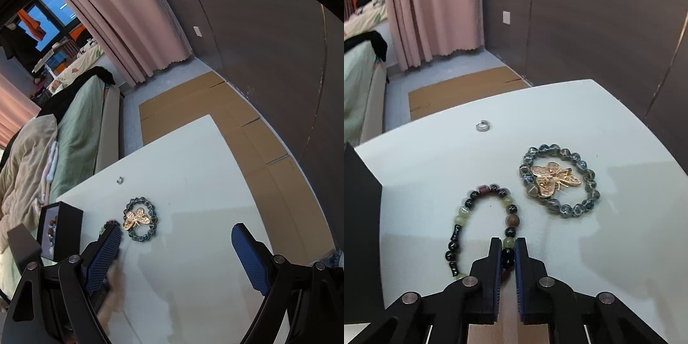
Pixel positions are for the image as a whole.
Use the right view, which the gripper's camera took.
Operator: Who is nearer to the camera, the spot at pixel x=442, y=140 or the spot at pixel x=497, y=213?
Robot: the spot at pixel x=497, y=213
Operator: Report the depth value at the black box seen at x=356, y=226.
Robot: approx. 91 millimeters
Operator: Tell me by how much the spot at pixel x=571, y=195 is farther from the camera than the spot at pixel x=583, y=329.
Robot: approx. 104 millimeters
Operator: Which object lies further away from the lens, the spot at pixel x=478, y=142 or the spot at pixel x=391, y=58?
Robot: the spot at pixel x=391, y=58
Operator: What's the z-distance of the spot at pixel x=479, y=334 from the camera?
Robot: approx. 87 millimeters
Operator: dist the black box seen at x=356, y=226 to the spot at pixel x=479, y=334?
Robot: approx. 105 millimeters
